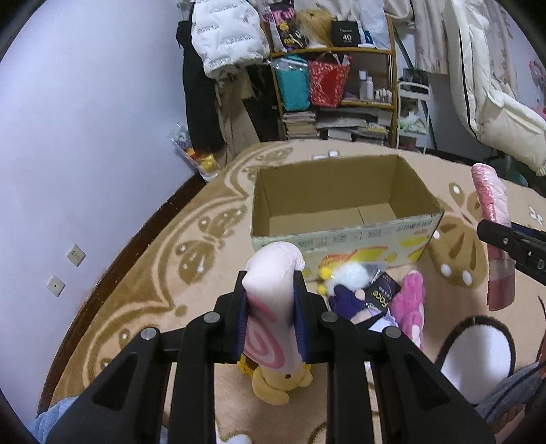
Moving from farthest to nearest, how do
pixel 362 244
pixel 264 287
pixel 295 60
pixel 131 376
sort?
1. pixel 295 60
2. pixel 362 244
3. pixel 264 287
4. pixel 131 376

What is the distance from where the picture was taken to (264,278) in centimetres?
9.8

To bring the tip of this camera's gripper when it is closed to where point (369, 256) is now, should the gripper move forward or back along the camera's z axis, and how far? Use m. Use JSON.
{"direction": "forward", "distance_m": 0.120}

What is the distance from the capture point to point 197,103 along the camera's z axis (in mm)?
961

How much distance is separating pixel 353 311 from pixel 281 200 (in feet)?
0.731

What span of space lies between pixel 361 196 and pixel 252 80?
1.118 m

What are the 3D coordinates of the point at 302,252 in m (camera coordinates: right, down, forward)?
(0.037, 0.034, 0.238)

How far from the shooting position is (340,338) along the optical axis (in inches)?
2.44

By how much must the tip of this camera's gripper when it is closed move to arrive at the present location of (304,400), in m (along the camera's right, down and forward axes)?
(0.040, 0.173, 0.048)

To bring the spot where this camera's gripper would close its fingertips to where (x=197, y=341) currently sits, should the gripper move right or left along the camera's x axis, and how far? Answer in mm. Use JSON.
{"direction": "left", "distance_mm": 24}

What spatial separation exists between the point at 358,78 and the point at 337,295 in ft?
4.155

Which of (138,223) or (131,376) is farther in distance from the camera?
(138,223)

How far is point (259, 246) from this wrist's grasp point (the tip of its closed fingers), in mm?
98

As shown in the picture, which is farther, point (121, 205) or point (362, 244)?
point (121, 205)

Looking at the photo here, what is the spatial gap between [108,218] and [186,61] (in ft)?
3.079

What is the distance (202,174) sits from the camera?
130.7 centimetres

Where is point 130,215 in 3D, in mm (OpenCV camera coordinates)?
(-786, -41, 999)

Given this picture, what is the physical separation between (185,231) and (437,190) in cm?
58.7

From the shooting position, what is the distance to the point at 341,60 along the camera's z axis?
0.779 m

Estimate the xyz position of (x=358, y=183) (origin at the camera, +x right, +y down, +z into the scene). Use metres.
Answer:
(0.152, -0.068, 0.337)

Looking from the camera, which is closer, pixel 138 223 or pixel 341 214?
pixel 341 214

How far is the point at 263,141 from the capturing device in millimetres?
1237

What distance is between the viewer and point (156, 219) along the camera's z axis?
1.157m

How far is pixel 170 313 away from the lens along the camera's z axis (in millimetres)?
287

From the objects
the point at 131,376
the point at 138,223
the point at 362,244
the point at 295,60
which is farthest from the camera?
the point at 138,223

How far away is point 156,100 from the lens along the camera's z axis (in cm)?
94.7

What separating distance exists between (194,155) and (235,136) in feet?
0.905
